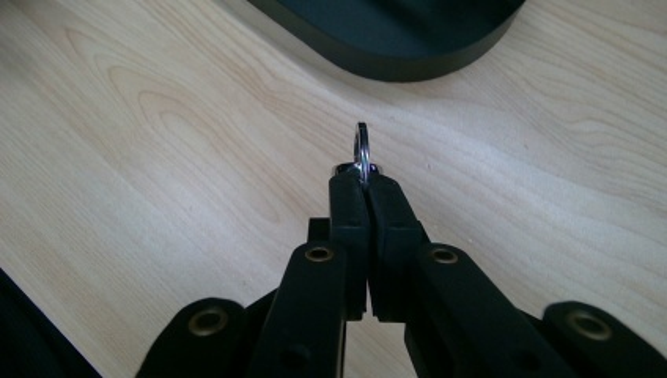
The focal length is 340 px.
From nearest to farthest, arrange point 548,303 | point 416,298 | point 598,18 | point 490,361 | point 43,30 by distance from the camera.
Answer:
point 490,361 → point 416,298 → point 548,303 → point 598,18 → point 43,30

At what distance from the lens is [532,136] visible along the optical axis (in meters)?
0.194

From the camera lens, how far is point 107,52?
228mm

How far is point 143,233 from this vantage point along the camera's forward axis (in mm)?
206

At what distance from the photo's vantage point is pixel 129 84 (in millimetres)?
222

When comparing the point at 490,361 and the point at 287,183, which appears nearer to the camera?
the point at 490,361

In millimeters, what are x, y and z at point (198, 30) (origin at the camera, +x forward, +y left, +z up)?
(224, 88, 105)

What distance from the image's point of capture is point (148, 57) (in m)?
0.224

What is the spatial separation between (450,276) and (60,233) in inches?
9.48

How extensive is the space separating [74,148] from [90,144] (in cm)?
1.1

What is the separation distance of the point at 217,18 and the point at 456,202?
19.1 centimetres

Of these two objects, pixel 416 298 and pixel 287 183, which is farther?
pixel 287 183

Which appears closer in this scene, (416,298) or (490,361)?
(490,361)

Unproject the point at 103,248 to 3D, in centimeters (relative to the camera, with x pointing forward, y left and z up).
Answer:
(20.7, 14.0, -3.5)

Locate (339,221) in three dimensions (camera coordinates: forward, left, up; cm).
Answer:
(8.2, -0.2, -0.7)

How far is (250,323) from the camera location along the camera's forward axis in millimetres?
62

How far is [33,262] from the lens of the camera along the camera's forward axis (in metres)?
0.210

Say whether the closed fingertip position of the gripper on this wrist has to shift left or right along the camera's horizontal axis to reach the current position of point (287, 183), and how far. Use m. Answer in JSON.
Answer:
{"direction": "left", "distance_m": 0.036}

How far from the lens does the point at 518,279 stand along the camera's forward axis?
184mm

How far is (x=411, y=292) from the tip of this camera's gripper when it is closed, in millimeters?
40

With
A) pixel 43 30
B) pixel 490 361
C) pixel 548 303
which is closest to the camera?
pixel 490 361

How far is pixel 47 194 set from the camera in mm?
216

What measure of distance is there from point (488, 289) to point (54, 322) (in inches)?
9.76

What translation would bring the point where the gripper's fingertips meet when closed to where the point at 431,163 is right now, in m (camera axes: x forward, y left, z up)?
(0.085, -0.049, 0.024)

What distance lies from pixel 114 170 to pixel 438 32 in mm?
219

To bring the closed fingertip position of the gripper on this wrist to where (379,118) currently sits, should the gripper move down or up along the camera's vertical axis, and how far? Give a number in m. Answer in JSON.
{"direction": "up", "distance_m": 0.051}

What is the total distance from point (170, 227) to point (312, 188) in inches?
3.51
